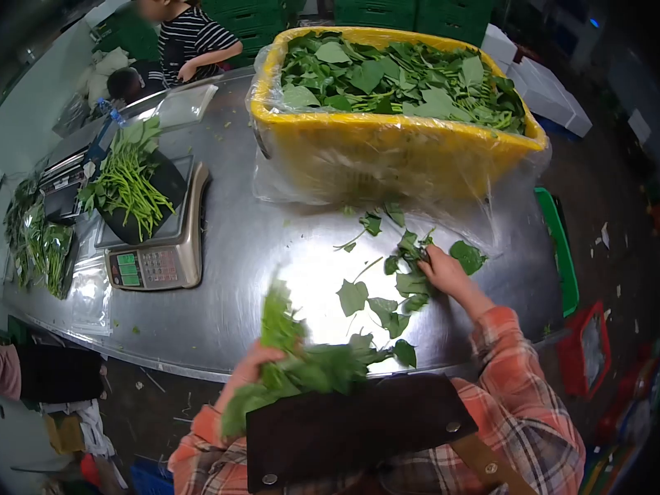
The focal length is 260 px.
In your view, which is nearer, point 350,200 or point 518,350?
point 518,350

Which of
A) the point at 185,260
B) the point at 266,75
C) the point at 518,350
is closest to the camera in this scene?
the point at 518,350

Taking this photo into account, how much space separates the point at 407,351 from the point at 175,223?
0.589 m

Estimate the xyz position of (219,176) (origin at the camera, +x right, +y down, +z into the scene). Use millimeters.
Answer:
(-313, -203, 658)

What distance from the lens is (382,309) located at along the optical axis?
0.528 metres

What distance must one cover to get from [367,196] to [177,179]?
0.461m

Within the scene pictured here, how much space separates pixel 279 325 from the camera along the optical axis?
0.331 m

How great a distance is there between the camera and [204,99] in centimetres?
76.9

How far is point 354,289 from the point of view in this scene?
0.535 m

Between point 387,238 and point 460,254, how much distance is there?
0.191 m

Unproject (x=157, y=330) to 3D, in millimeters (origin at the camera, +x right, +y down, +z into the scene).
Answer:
(-436, 213, 513)

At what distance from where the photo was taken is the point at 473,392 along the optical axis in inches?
8.82

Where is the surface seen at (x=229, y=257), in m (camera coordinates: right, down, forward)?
(-0.242, 0.025, 0.580)

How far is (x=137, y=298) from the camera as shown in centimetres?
53.9

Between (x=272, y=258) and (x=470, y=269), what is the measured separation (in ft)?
1.600

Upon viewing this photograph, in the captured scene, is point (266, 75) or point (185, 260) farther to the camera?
point (185, 260)

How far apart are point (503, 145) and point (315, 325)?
52.6 cm

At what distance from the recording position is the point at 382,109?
0.405m

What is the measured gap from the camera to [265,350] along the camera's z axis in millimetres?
323

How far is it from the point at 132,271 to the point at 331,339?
1.767 feet

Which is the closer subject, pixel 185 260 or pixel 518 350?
pixel 518 350

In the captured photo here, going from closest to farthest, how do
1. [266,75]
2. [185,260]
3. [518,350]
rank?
[518,350] → [266,75] → [185,260]

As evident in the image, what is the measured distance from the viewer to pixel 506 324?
0.329 meters
